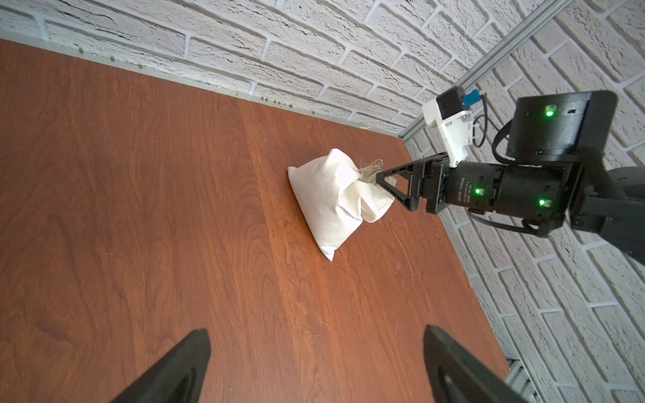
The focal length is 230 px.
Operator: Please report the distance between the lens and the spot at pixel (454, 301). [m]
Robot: 0.571 m.
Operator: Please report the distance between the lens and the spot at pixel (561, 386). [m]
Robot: 0.545 m.
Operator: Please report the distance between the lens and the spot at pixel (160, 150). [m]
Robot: 0.348 m.
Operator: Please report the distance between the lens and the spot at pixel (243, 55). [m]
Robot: 0.445 m.
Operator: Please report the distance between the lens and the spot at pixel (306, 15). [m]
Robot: 0.419 m.
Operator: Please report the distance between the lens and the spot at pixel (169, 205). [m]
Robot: 0.322 m.
